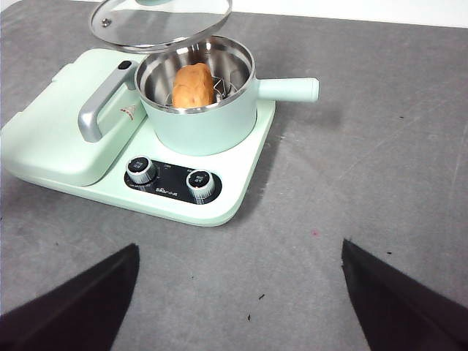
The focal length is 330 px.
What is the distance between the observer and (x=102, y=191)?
1.408 feet

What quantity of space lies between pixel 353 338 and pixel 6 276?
17.05 inches

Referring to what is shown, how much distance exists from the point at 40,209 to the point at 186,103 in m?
0.279

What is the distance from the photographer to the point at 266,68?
64.6 cm

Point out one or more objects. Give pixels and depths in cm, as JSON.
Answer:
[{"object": "orange-brown potato", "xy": [193, 85], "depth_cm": 41.1}]

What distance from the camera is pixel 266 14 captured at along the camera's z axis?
0.772 metres

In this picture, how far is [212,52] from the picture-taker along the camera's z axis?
1.499 feet

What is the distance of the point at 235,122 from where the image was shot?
0.423 meters

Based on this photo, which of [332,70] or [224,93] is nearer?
[224,93]

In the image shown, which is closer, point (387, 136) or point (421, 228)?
point (421, 228)

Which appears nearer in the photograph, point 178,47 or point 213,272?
point 178,47

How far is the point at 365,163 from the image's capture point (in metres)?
0.488

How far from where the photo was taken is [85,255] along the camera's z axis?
0.438 metres

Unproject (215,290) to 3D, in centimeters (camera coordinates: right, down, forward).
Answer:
(-2.9, 13.9, 39.4)

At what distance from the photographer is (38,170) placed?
16.93 inches

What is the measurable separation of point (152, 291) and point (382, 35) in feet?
2.129

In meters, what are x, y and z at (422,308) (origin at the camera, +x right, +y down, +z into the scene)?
(0.042, 0.031, 0.077)

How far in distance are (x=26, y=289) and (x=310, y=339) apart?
1.150 feet
